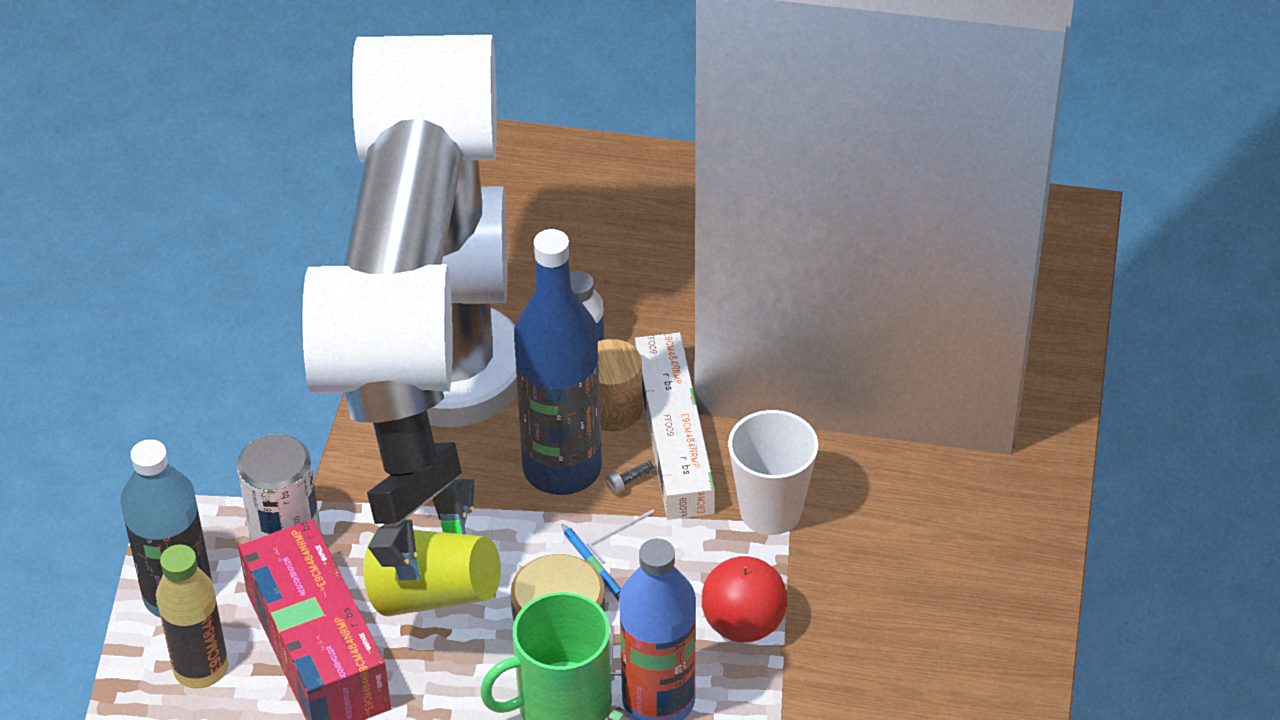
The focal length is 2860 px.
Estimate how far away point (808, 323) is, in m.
2.644
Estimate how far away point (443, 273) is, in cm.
241.9
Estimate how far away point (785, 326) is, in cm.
265.2
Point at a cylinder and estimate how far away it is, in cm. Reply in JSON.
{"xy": [619, 384], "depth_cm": 270.4}
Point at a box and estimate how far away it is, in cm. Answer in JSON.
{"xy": [314, 625], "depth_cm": 250.8}
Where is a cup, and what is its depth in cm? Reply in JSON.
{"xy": [441, 572], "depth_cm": 246.9}
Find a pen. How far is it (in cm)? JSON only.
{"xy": [591, 560], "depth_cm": 263.4}
